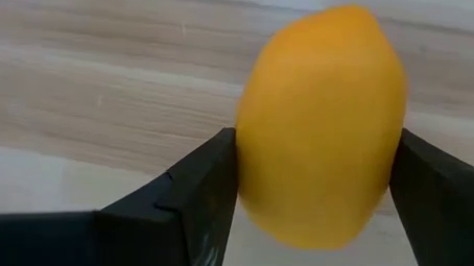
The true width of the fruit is 4.6 centimetres.
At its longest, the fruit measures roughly 7.6 centimetres.
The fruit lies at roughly 9.2 centimetres from the camera.
